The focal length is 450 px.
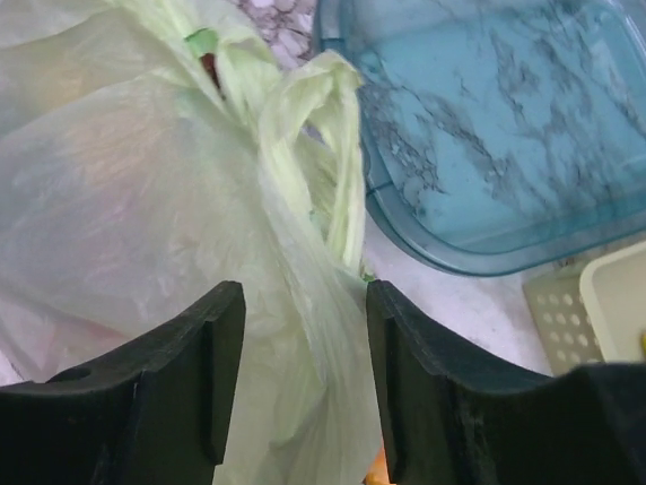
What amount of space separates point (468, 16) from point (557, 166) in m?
0.158

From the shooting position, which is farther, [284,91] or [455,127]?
[455,127]

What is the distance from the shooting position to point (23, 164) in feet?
0.676

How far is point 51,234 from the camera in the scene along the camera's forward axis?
0.674 ft

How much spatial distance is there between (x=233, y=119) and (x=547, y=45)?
353mm

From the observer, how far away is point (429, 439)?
68 mm

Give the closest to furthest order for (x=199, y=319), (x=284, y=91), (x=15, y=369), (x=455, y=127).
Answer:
(x=199, y=319) → (x=284, y=91) → (x=15, y=369) → (x=455, y=127)

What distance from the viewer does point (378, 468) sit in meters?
0.301

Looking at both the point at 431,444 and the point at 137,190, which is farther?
the point at 137,190

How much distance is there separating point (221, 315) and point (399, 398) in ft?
0.160

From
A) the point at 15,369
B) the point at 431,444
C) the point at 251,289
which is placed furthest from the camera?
the point at 15,369

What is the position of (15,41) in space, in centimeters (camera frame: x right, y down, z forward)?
(-15.1, -9.8, 21.2)

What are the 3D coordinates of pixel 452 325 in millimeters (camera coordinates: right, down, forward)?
(102, 65, 352)

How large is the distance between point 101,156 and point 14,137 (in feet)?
0.134

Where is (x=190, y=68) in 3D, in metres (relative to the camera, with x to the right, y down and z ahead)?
(-0.057, -0.075, 0.189)

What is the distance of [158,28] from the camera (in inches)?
7.66

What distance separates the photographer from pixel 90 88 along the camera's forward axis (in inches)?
8.23

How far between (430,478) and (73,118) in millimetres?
213

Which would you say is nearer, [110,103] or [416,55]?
[110,103]

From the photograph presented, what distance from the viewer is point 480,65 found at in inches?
15.37

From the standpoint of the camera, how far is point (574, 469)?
0.036m

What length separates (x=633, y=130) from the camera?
0.405 metres
